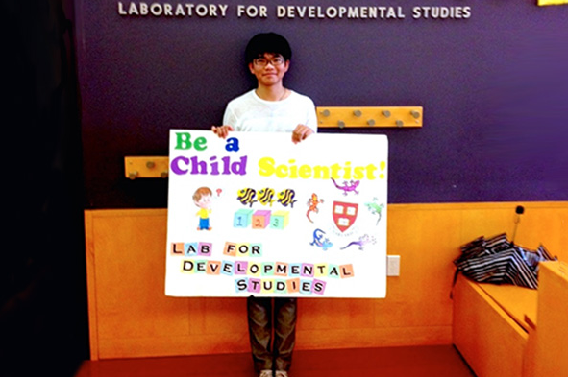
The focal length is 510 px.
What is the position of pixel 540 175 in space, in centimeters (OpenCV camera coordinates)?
(117, -6, 227)

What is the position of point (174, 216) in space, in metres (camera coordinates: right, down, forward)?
(-0.40, 0.10, 1.90)

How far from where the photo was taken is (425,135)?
2.24 meters

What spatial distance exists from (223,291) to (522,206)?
1.38 m

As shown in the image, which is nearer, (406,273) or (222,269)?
(222,269)

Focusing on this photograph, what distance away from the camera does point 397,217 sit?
228 centimetres

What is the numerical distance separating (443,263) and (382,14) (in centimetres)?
114

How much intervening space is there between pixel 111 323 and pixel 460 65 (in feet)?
6.28

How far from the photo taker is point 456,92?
2219 millimetres

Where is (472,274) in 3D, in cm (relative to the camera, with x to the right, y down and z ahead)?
(81, 37, 214)

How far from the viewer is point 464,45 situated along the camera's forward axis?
219 cm

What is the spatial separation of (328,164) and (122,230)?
0.96 m

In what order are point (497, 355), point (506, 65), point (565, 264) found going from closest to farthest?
point (565, 264)
point (497, 355)
point (506, 65)

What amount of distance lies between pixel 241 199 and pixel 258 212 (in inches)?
3.1

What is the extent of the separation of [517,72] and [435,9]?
46 centimetres

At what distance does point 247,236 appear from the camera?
6.21ft

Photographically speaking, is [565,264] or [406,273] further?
[406,273]

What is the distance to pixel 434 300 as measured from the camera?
2.34 metres

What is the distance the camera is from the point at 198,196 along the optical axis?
6.23 ft

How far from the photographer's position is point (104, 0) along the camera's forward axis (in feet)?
6.83

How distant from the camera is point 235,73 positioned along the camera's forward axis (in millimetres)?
2162

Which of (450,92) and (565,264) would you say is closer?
(565,264)

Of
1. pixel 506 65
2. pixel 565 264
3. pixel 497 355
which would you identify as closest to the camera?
pixel 565 264
